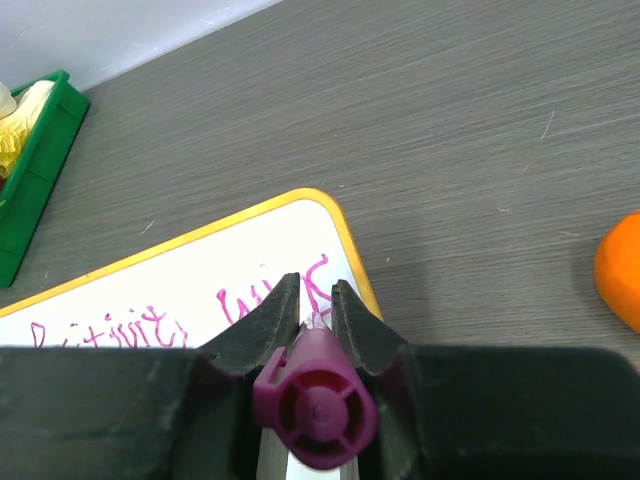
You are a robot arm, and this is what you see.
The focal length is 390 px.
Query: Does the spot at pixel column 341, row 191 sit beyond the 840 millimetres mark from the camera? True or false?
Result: false
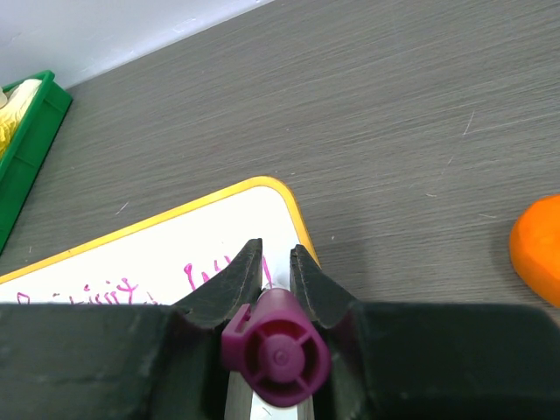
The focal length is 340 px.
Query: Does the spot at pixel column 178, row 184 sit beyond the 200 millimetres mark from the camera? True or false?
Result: true
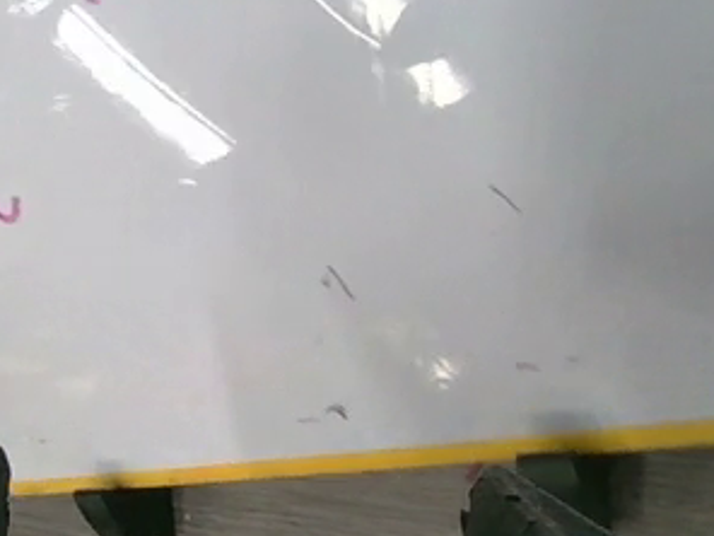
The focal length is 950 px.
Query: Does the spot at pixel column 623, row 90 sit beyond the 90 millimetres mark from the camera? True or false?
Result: true
